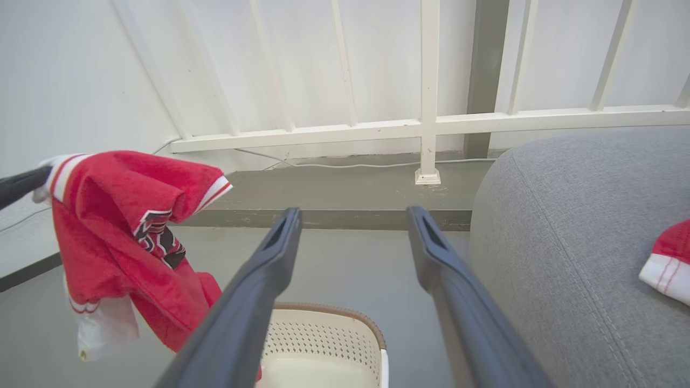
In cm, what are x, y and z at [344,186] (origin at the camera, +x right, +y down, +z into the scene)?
(-0.2, -2.3, 83.6)

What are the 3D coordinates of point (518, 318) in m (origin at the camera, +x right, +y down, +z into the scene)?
(0.180, 0.130, 0.270)

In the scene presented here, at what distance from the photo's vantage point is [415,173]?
829mm

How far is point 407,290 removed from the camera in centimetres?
59.0

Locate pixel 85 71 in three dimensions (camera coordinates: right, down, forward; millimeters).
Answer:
(-709, -338, 683)

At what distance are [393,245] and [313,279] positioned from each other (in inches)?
8.91

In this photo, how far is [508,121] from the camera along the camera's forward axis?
63.9cm

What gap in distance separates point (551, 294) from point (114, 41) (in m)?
1.075

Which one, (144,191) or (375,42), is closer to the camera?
(144,191)

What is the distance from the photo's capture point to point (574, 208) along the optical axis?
0.268m

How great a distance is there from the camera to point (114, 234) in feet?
0.600

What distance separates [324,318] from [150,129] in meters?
0.833

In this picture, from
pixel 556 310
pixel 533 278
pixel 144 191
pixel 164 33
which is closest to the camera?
pixel 144 191

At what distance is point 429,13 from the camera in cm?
54.6

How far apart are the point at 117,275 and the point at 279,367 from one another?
413 millimetres

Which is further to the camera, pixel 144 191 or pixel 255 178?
pixel 255 178

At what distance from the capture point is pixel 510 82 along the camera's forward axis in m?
0.758

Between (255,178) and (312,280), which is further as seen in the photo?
(255,178)

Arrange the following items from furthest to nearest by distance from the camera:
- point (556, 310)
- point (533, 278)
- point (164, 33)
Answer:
1. point (164, 33)
2. point (533, 278)
3. point (556, 310)

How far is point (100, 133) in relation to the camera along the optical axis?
76.4cm

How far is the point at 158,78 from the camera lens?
2.527 feet

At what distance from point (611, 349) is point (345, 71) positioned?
666 mm

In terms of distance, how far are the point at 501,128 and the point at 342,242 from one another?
1.663 feet
